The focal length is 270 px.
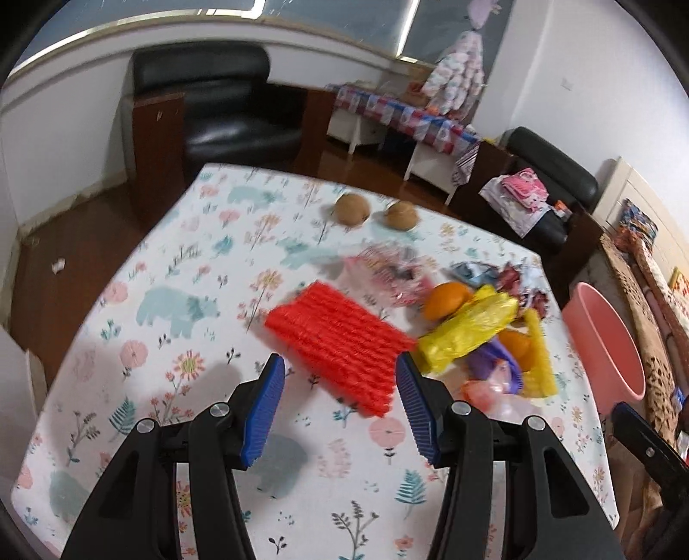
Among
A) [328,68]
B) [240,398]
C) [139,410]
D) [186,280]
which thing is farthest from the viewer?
[328,68]

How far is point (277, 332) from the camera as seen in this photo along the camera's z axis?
0.16 metres

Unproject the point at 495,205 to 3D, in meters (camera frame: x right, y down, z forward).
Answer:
(0.888, -0.503, 1.299)

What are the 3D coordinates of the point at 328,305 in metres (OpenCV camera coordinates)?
(-0.010, 0.009, 0.181)

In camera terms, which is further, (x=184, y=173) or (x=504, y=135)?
(x=504, y=135)

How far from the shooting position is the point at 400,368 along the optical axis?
113 millimetres

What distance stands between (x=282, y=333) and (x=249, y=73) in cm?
158.8

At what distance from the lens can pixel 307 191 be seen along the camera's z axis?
0.30 meters

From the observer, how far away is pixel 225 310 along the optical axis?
179 millimetres

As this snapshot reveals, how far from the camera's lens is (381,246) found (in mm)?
226

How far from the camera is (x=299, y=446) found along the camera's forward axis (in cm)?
13.0

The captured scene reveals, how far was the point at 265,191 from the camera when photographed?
289 millimetres

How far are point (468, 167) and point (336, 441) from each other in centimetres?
166.1

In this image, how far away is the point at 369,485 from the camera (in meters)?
0.12

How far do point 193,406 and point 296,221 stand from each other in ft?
0.66

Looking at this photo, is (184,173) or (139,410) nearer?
(139,410)

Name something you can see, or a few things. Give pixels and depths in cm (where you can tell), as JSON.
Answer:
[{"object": "red foam net", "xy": [340, 345]}, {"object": "floral tablecloth", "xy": [181, 267], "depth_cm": 19.2}, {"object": "covered side table", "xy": [409, 116], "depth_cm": 143.4}, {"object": "bed", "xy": [646, 267]}, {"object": "yellow plastic bag", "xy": [470, 332], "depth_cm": 16.9}, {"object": "black armchair", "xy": [215, 104], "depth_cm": 96.2}]

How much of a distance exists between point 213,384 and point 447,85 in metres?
2.05
